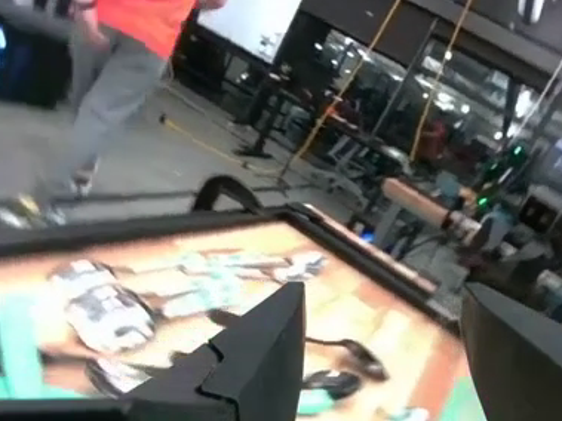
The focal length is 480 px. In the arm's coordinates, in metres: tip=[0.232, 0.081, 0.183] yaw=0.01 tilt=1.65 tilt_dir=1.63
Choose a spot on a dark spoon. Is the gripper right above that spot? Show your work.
Dark spoon: pixel (369, 365)
Going straight down, the gripper lands: below the picture
Offset right in the picture ≈ 0.133 m
Offset up in the picture ≈ 0.346 m
Picture right, in the arm's axes = (cos(yaw), sin(yaw)) = (cos(0.01), sin(0.01)) = (1.000, 0.010)
Picture up, in the arm's axes = (-sin(yaw), cos(yaw)) = (-0.010, 1.000)
Move = offset right · picture right + offset up · picture up = 0.133 · (1.000, 0.010) + 0.346 · (-0.010, 1.000) = (0.130, 0.347) m
New position = tip + move = (0.232, 0.081) + (0.130, 0.347) = (0.362, 0.428) m
Distance to move = √(0.130² + 0.347²) = 0.371 m
Lined up (within 0.02 m)? 0.371 ≥ 0.02, so no
